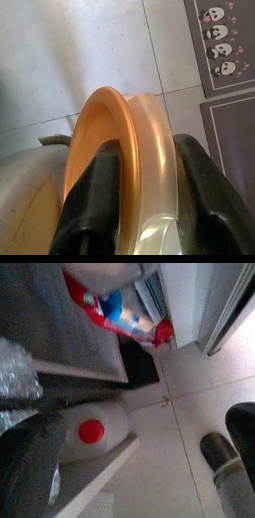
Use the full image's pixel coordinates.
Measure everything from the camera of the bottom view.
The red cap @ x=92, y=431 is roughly 1.9 inches across.
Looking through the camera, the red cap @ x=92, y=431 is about 19.6 inches away.
